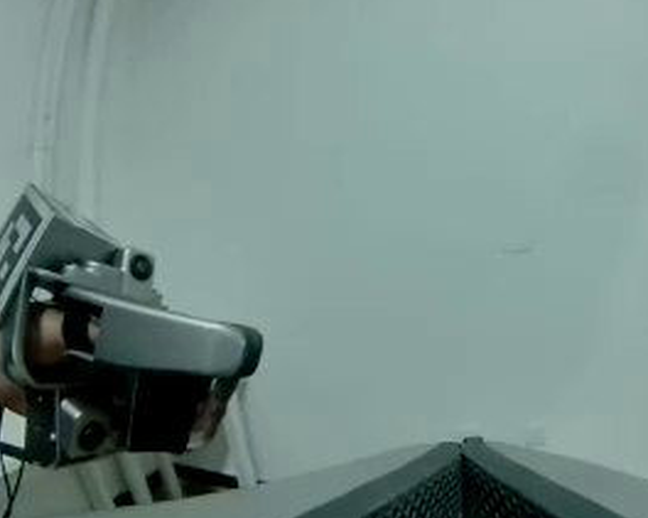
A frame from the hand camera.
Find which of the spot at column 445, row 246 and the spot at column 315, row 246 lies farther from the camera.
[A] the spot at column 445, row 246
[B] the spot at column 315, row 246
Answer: B
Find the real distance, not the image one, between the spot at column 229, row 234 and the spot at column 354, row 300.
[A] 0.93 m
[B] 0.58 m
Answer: B
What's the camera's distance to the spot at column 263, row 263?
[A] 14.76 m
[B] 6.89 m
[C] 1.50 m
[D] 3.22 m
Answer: C
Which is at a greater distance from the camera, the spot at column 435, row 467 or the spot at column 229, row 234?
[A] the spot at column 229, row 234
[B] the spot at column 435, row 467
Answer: A
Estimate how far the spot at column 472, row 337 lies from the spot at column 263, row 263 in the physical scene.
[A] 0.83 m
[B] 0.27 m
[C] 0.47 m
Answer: A
